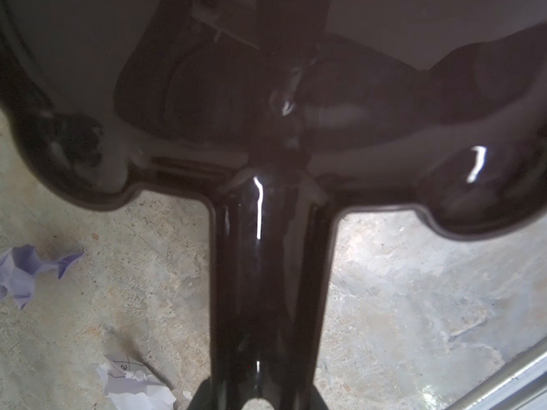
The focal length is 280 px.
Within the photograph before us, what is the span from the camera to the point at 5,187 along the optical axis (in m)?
0.138

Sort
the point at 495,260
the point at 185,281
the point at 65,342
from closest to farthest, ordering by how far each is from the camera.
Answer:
the point at 495,260
the point at 185,281
the point at 65,342

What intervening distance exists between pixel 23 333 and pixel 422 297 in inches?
9.83

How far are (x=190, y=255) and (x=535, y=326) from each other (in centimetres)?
16.4

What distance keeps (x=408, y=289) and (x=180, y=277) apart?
113 mm

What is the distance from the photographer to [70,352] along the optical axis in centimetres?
17.6

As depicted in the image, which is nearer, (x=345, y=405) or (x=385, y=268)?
(x=385, y=268)

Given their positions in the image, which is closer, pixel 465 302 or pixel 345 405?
pixel 465 302

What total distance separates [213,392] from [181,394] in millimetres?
149

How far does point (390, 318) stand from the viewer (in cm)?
14.0

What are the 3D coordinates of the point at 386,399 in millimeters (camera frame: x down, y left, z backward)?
(105, -65, -158)

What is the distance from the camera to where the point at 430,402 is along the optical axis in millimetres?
156

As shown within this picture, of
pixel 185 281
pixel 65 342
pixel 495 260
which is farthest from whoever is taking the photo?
pixel 65 342

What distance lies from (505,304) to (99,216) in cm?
19.6

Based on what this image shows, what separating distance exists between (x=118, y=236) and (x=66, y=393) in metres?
0.152

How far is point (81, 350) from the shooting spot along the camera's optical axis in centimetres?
17.5

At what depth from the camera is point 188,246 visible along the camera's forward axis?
0.453ft

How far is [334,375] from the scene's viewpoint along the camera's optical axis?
157 millimetres

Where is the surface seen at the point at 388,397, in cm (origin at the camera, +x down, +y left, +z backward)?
(10.3, -6.5, -15.8)

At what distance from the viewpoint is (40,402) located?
20.3cm

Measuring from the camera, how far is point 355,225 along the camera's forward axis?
12.6 cm

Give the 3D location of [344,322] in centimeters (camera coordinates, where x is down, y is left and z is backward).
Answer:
(5.7, -3.6, -14.3)

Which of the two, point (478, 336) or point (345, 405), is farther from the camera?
point (345, 405)
